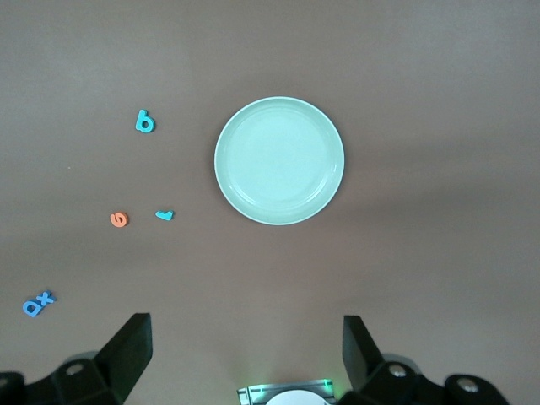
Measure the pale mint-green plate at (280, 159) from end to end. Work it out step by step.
True span ≈ 19.8 cm
Edge pixels: (214, 161), (343, 161)
Span in the image = 343 - 214 = 129 px
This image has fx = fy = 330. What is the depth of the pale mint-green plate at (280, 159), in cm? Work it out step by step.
Distance from the camera = focal length × true span / span in the image = 330 × 19.8 / 129 = 50.7 cm
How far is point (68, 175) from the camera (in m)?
0.527
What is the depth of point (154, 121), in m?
0.501
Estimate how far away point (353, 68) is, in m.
0.480
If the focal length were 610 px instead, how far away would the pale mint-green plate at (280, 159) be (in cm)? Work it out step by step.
Distance from the camera = focal length × true span / span in the image = 610 × 19.8 / 129 = 93.6 cm
